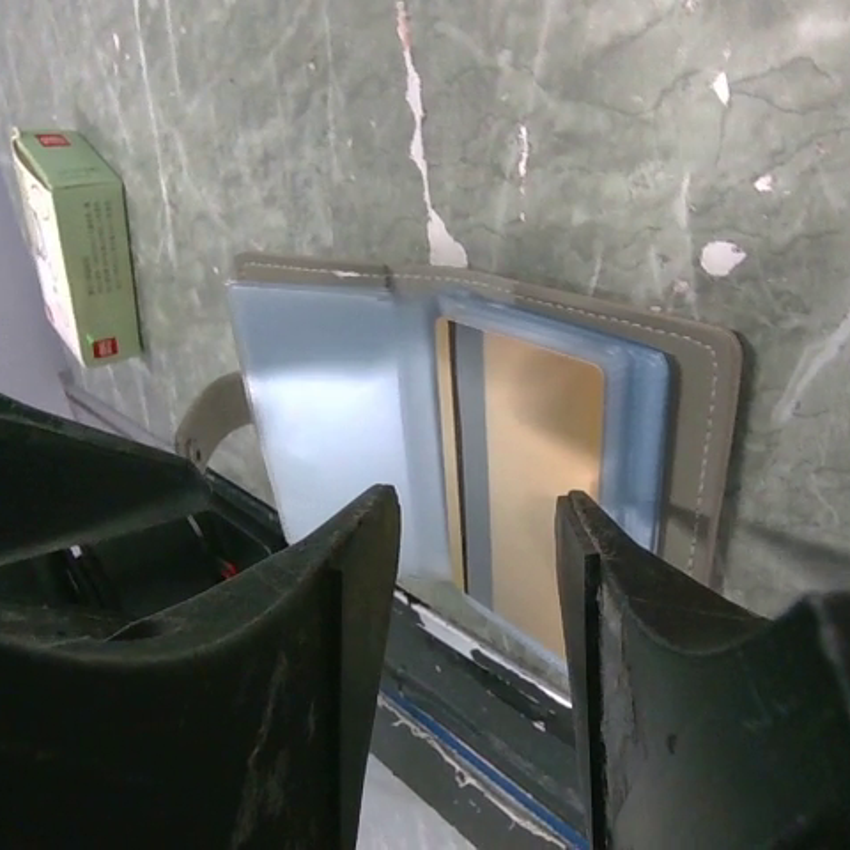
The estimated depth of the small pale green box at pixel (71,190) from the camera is 32.4 cm.
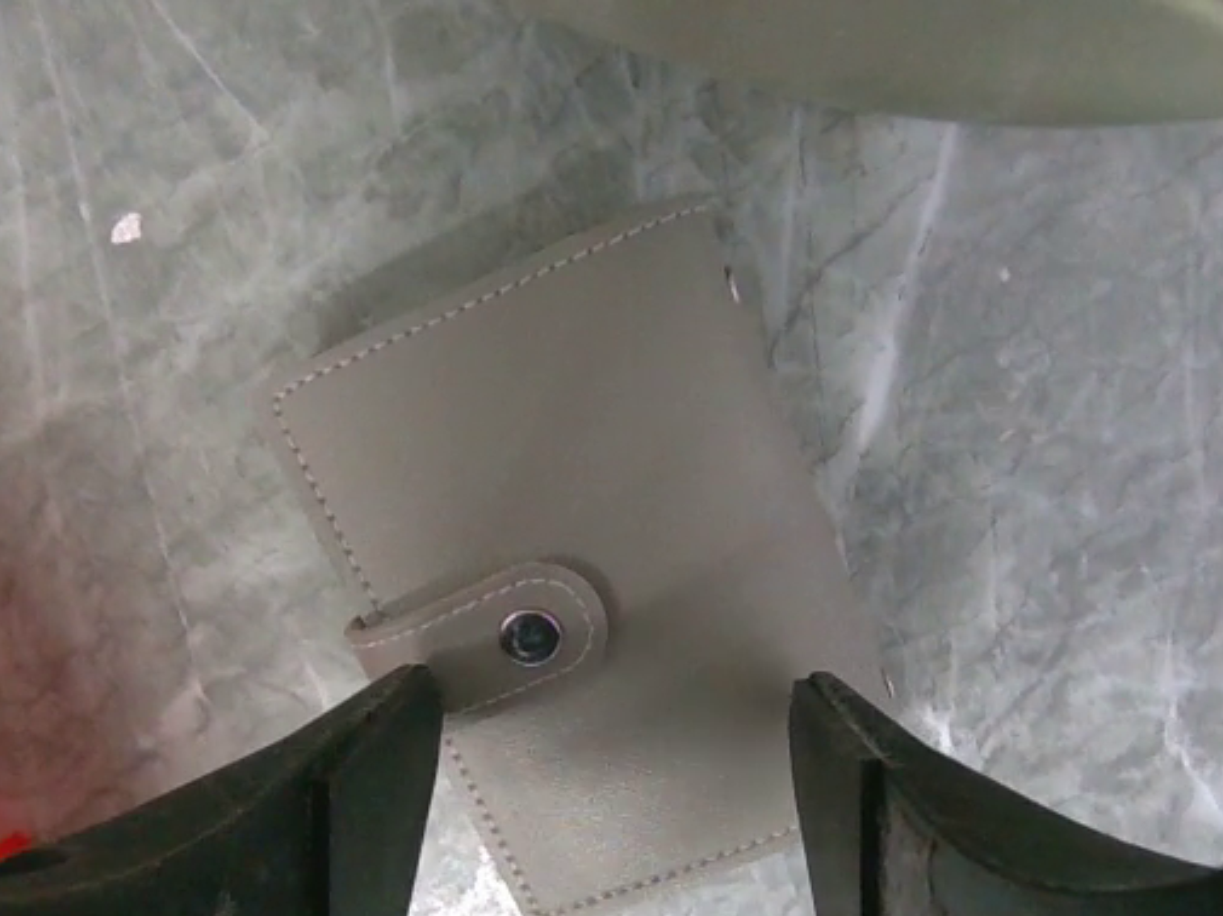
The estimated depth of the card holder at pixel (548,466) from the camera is 14.9 cm.
